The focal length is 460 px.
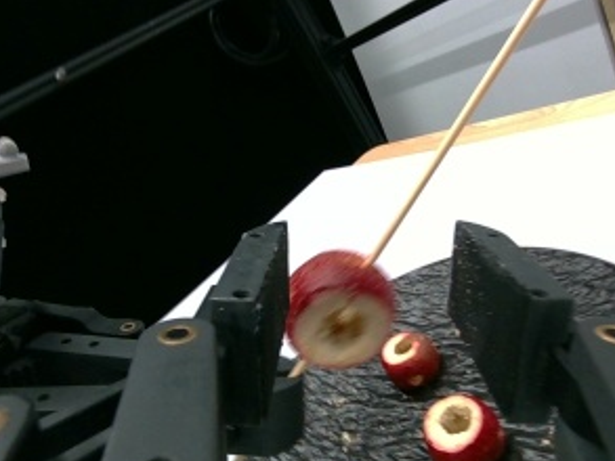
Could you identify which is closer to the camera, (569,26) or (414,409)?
(414,409)

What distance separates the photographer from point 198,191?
1.443 meters

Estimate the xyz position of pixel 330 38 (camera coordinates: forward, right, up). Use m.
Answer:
(1.520, 0.079, 0.640)

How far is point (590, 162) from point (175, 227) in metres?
1.243

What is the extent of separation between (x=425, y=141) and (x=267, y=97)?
1076 mm

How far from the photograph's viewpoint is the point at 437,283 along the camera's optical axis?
0.880ft

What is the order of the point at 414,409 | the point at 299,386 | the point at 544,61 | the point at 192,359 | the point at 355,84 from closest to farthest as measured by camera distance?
1. the point at 192,359
2. the point at 299,386
3. the point at 414,409
4. the point at 544,61
5. the point at 355,84

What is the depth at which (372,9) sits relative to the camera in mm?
1565

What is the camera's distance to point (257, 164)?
1558 millimetres

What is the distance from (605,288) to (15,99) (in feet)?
4.203

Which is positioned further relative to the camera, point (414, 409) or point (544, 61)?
point (544, 61)

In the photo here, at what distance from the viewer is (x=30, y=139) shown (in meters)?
1.169

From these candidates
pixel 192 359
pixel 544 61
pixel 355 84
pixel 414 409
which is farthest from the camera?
pixel 355 84

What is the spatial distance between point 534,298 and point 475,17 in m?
1.609

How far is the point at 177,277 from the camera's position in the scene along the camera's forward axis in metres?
1.401

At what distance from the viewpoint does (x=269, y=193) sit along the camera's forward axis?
1587mm

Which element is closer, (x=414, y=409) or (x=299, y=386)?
(x=299, y=386)

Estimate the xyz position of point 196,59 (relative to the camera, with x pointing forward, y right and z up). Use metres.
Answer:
(1.423, -0.339, 0.525)

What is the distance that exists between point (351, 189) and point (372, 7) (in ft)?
4.059

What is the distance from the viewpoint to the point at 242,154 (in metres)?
1.528

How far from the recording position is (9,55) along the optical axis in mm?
1136

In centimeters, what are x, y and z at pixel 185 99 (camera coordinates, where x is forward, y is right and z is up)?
(141.0, -36.7, 39.8)

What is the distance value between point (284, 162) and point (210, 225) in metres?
0.350
